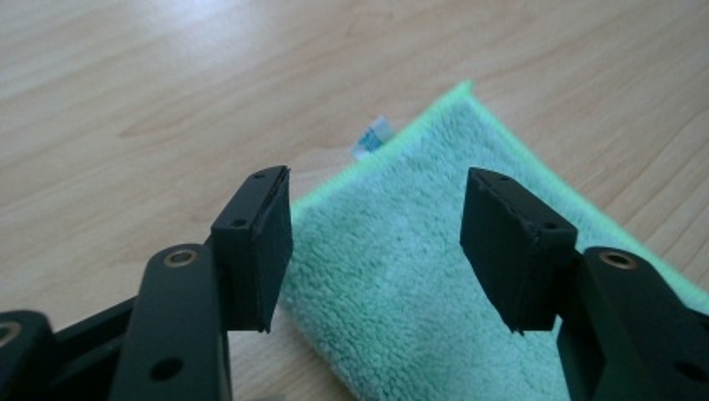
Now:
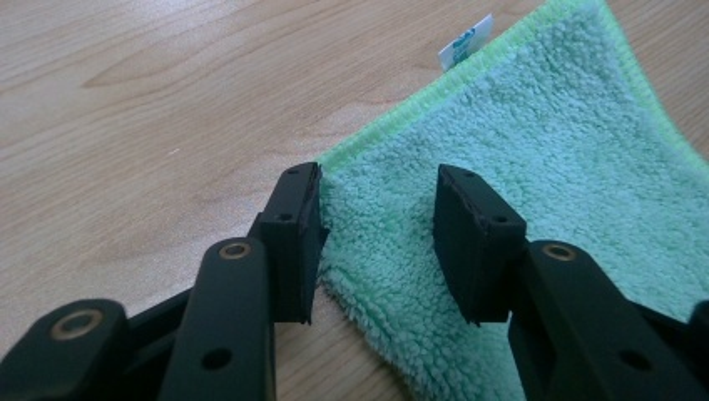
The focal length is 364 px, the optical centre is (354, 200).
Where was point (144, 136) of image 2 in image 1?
[159, 172]
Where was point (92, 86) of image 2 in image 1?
[125, 135]
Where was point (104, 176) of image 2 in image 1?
[130, 201]
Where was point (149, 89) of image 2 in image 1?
[165, 137]
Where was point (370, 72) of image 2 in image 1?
[331, 123]
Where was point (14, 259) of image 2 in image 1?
[67, 258]
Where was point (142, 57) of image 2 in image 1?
[162, 114]
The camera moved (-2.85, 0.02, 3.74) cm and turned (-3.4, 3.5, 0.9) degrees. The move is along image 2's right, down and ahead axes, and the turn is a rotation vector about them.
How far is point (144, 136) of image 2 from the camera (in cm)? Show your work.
In image 1: (159, 172)
Lens distortion: small
Without the rotation = (159, 172) rotated by (3.4, -3.5, -0.9) degrees = (127, 152)
Parallax in x = 127 - 144 = -17 px
Pixels from centre = 127 - 354 = -227 px
Depth = (focal length * move right - pixels from centre * move ahead) / parallax = (364 * (-2.85) - (-227) * 3.74) / (-17) = (-1037.4 - (-848.98)) / (-17) = -188.42 / (-17) = 11.1 cm
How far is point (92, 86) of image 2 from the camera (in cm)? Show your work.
In image 1: (125, 135)
Lens distortion: small
Without the rotation = (125, 135) rotated by (3.4, -3.5, -0.9) degrees = (88, 113)
Parallax in y = 113 - 86 = 27 px
Pixels from centre = 113 - 200 = -87 px
Depth = (focal length * move down - pixels from centre * move ahead) / parallax = (364 * 0.02 - (-87) * 3.74) / 27 = (7.28 - (-325.38)) / 27 = 332.66 / 27 = 12.3 cm
